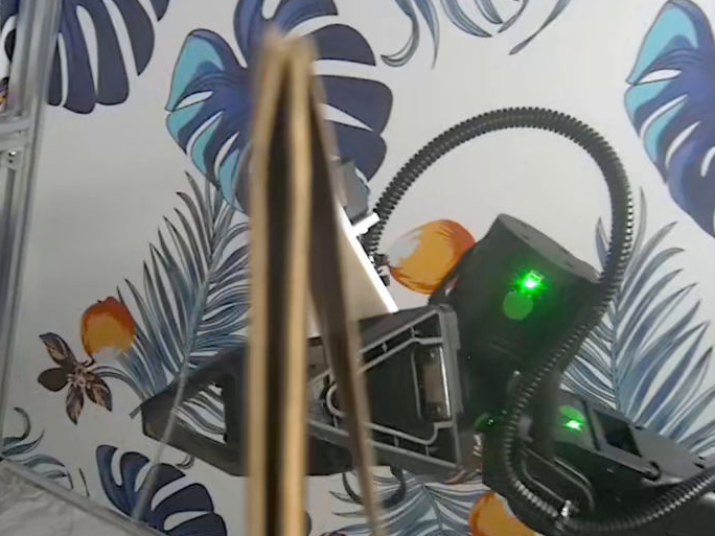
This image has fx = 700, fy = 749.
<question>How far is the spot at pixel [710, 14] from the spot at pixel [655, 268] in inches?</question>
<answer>around 8.1in</answer>
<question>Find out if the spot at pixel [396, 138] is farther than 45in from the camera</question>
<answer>nope</answer>
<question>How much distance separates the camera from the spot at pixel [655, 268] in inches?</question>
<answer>around 26.9in</answer>
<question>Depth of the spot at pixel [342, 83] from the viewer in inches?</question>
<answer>around 28.0in</answer>
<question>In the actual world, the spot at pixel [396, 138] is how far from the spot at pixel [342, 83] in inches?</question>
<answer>around 2.9in</answer>
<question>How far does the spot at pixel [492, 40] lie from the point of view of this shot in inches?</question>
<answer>around 26.5in</answer>
